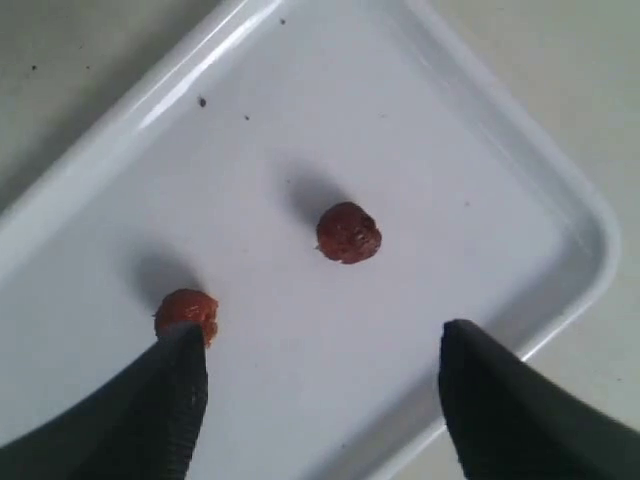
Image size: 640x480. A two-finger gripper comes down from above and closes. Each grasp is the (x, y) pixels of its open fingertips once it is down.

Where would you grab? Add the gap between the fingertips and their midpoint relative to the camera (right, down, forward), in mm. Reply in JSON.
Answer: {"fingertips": [[300, 262], [394, 205]], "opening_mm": 47, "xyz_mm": [12, 6, 212]}

